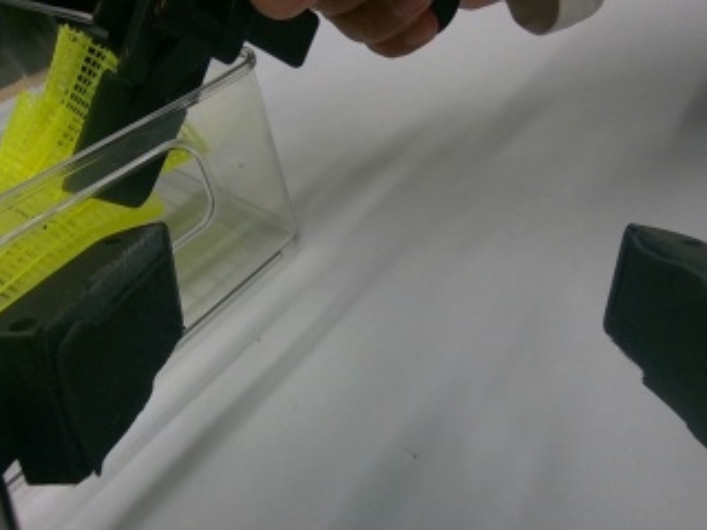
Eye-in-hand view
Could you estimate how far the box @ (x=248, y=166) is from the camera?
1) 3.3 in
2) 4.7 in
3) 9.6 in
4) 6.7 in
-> 4)
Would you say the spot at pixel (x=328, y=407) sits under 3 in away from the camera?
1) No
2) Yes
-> 1)
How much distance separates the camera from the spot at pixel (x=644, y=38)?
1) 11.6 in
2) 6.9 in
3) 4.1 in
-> 1)
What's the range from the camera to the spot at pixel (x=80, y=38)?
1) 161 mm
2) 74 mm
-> 1)
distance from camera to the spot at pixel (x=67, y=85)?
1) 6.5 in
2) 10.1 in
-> 1)
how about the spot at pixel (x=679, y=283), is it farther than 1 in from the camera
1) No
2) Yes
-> 2)
